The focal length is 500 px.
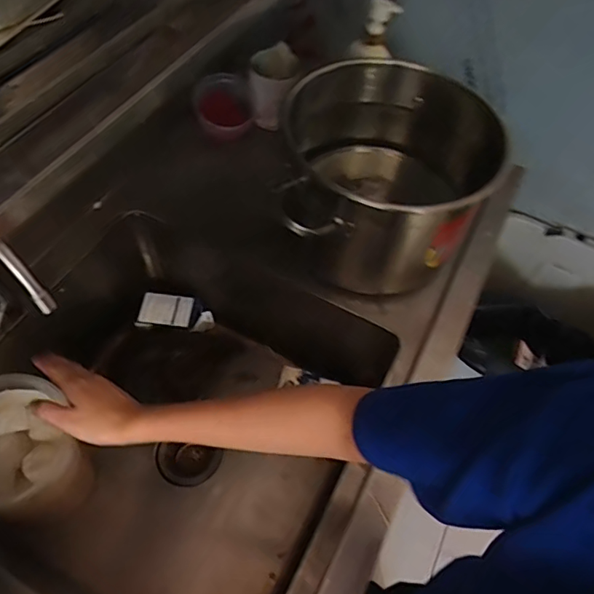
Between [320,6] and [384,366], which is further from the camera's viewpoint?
[320,6]

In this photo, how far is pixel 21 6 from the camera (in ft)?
1.238

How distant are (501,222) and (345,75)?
1.941 ft

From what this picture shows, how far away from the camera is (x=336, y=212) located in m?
0.647

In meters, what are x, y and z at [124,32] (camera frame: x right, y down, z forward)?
(-0.140, -0.214, 0.402)

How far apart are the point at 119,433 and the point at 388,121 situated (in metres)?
0.607

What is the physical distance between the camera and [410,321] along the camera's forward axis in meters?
0.767

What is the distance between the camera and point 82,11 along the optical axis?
0.399 m

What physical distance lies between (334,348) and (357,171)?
11.83 inches

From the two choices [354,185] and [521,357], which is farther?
[521,357]

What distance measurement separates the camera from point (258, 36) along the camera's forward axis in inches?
43.92

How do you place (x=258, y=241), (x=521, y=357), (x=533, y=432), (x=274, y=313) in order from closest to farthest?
(x=533, y=432) < (x=258, y=241) < (x=274, y=313) < (x=521, y=357)

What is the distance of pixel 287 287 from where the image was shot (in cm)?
80.4

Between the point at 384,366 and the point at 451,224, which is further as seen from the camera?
the point at 384,366

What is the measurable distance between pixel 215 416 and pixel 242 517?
0.455m

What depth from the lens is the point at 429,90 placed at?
0.753m

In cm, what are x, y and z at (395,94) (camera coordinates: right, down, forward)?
(15.4, -31.6, 77.6)

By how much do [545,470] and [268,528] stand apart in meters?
0.726

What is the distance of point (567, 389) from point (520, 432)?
0.098 ft

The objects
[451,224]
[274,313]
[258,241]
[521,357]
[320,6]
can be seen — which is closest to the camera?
[451,224]

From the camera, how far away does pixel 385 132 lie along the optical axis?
0.800 m

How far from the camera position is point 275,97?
89.1 centimetres

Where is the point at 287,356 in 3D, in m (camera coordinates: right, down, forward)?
(-0.019, 0.113, 0.944)
